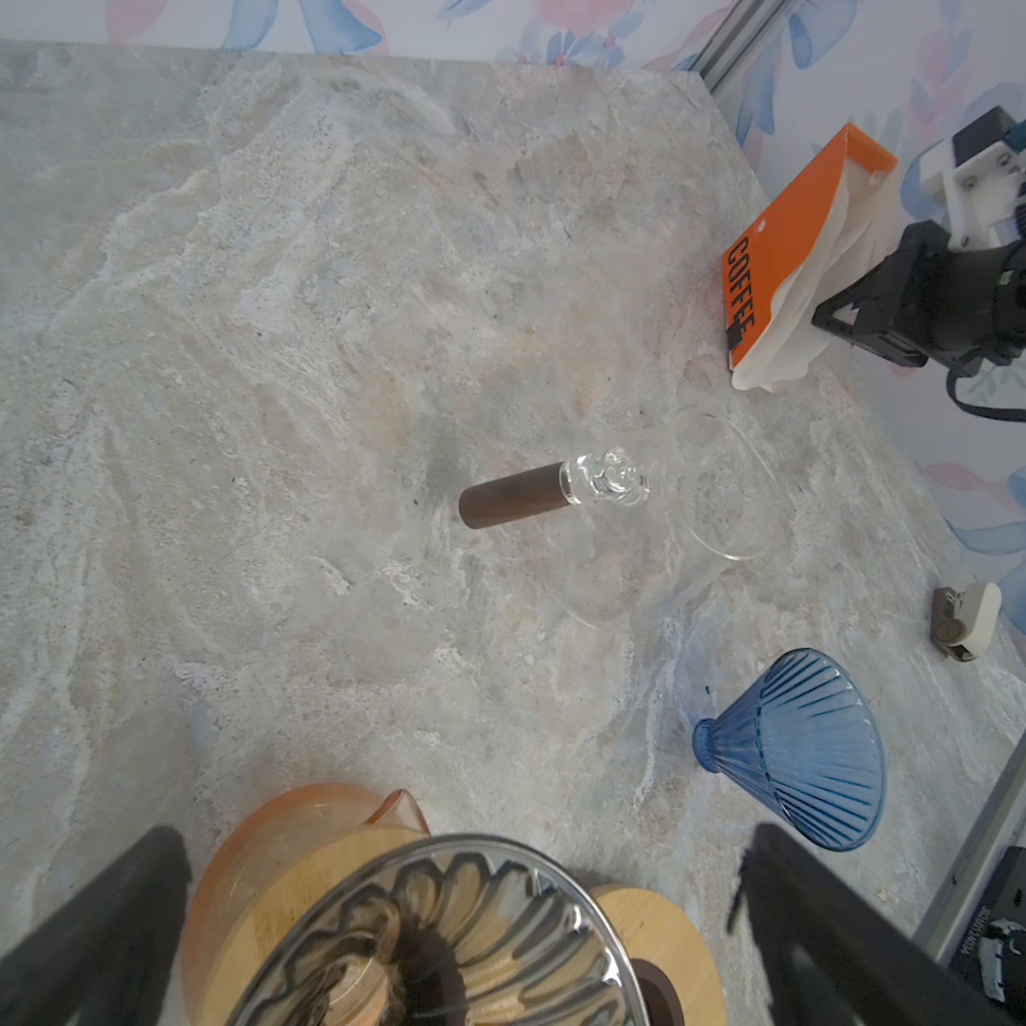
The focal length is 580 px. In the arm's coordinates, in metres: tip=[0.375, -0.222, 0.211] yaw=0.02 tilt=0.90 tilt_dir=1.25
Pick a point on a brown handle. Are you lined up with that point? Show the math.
Brown handle: pixel (527, 493)
Spot straight below the gripper: (297, 799)
Offset right in the picture ≈ 0.090 m
Offset up in the picture ≈ 0.128 m
Picture right, in the arm's axes = (cos(yaw), sin(yaw)) = (cos(0.02), sin(0.02)) = (1.000, 0.020)
Picture up, in the arm's axes = (-sin(yaw), cos(yaw)) = (-0.020, 1.000)
Move = offset right · picture right + offset up · picture up = 0.090 · (1.000, 0.020) + 0.128 · (-0.020, 1.000) = (0.087, 0.130) m
Target = tip + move = (0.375, -0.222) + (0.087, 0.130) = (0.462, -0.092) m
Length of the move = √(0.087² + 0.130²) = 0.156 m
Lined up (within 0.02 m)? 0.156 ≥ 0.02, so no
